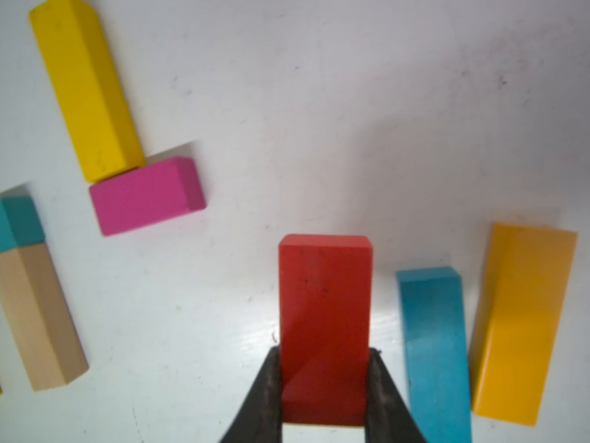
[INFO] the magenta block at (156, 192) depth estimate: 135 millimeters.
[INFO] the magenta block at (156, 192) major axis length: 61 millimeters.
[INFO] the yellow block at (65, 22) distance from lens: 132 millimeters.
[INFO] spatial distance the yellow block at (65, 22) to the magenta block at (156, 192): 97 millimeters.
